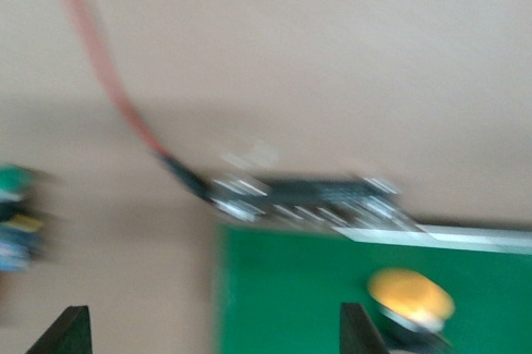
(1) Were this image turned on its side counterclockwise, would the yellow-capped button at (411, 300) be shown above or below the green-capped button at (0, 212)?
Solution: above
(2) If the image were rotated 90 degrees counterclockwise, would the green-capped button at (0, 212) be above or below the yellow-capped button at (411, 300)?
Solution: below
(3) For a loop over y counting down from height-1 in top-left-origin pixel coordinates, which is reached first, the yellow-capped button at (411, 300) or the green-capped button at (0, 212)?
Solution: the yellow-capped button
